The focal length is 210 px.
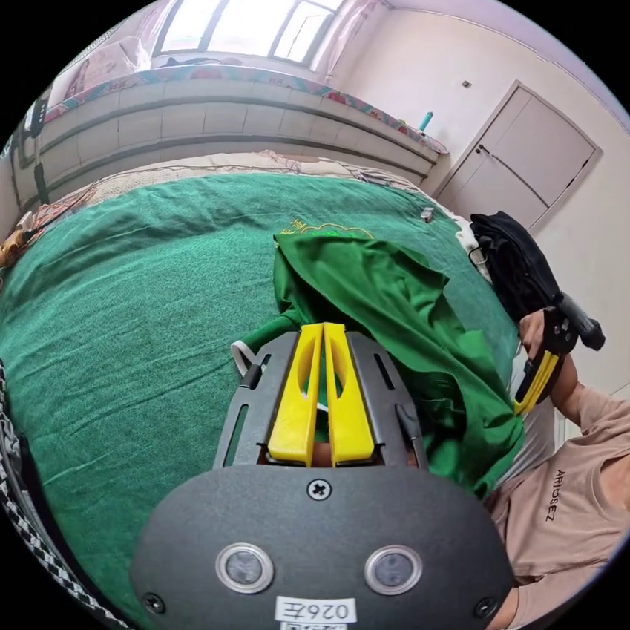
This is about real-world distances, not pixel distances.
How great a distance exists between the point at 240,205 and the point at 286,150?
128.7 centimetres

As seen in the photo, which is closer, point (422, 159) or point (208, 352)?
point (208, 352)

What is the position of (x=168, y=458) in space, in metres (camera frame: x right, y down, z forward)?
(-0.156, 0.145, 0.155)

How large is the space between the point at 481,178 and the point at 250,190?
287.9cm

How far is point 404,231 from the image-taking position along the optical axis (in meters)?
0.605

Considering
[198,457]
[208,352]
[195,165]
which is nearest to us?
[198,457]

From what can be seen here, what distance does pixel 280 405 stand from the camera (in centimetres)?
7.6

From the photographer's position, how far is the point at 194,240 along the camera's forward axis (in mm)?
333

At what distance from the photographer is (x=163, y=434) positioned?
0.167 metres

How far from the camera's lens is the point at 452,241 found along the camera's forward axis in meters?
0.747

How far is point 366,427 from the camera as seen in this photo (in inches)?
2.60

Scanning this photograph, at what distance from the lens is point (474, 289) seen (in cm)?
58.4

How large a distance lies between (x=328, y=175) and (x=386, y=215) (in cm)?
27.1

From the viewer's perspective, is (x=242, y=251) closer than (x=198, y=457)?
No

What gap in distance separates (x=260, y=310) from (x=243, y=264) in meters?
0.094

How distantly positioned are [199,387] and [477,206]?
10.227ft

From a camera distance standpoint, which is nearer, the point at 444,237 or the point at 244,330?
the point at 244,330

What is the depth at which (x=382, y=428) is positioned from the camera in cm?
6.4

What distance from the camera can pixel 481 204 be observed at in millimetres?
1877

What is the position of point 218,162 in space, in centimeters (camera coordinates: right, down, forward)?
(-30.7, -48.0, 52.4)

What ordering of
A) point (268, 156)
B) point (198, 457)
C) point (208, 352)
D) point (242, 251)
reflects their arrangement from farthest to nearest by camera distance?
point (268, 156) > point (242, 251) > point (208, 352) > point (198, 457)

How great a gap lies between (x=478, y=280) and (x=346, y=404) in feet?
2.799

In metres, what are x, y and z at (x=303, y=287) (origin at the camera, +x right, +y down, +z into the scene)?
(-0.016, -0.039, 0.298)
